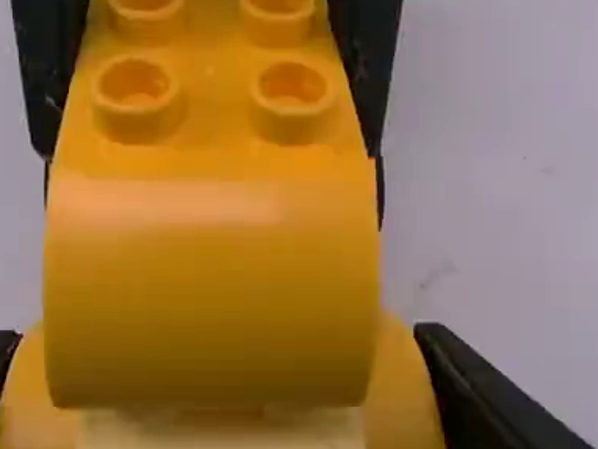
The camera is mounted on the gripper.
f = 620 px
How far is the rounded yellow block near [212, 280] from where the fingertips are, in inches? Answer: About 1.7 in.
